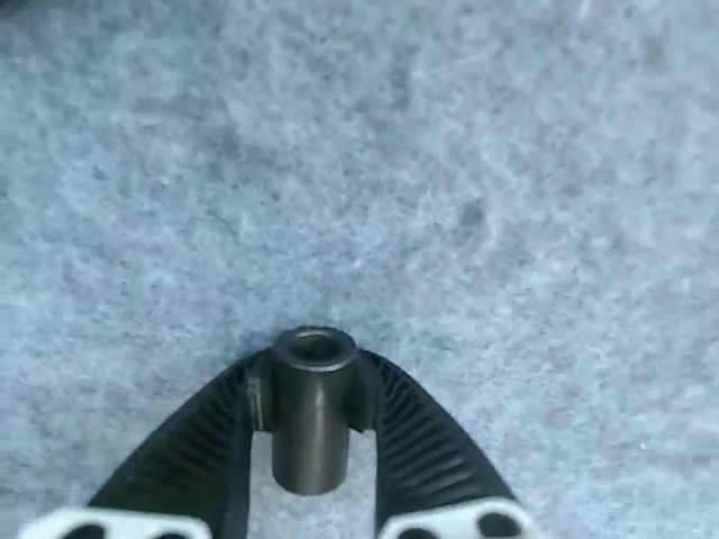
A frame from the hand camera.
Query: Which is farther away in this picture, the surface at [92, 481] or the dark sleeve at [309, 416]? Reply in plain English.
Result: Depth comparison of the surface at [92, 481] and the dark sleeve at [309, 416]: the farther is the surface at [92, 481].
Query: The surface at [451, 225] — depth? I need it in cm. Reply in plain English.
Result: Relative to the camera, the surface at [451, 225] sits at a depth of 12.2 cm.
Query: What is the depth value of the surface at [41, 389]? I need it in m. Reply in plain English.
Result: Seen from the camera, the surface at [41, 389] lies at a depth of 0.142 m.
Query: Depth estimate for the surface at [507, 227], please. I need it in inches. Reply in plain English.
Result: The camera is separated from the surface at [507, 227] by 4.8 in.
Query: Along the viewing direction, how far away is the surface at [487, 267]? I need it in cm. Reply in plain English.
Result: From where the picture was taken, the surface at [487, 267] is about 12.7 cm away.
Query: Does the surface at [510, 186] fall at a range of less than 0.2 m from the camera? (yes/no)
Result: yes
